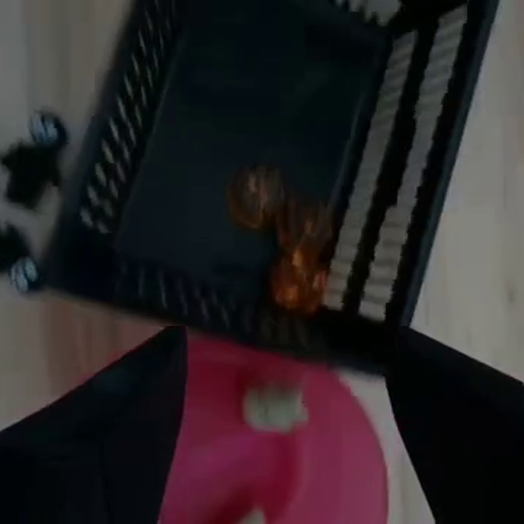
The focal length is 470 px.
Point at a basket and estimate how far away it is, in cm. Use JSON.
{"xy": [316, 92], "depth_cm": 19.8}
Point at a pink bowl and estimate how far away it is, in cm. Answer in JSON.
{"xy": [307, 473], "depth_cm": 19.6}
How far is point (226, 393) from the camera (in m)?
0.19
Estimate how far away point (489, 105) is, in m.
0.22
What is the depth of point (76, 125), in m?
0.18
